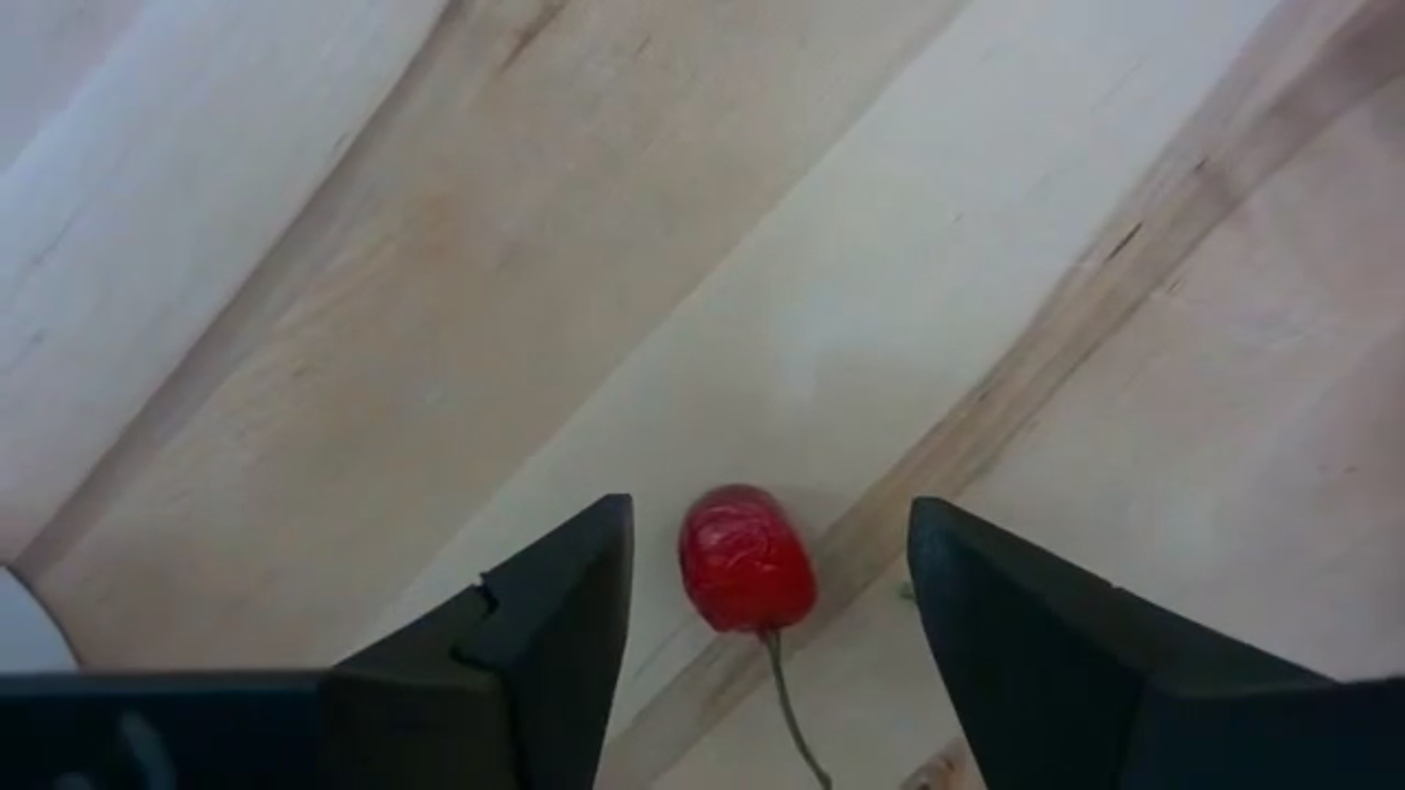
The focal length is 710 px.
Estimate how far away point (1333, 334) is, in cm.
11.7
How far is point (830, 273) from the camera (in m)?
0.115
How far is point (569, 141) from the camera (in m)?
0.111
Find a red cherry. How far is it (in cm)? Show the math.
Position in the image: (749, 578)
Opposite edges: (718, 488), (765, 629)
Span in pixels = sqrt((765 - 718)^2 + (629 - 488)^2) = 149 px
Physical span: about 2.3 cm
Distance = focal length * physical span / span in pixels = 710 * 2.3 / 149 = 11.0 cm
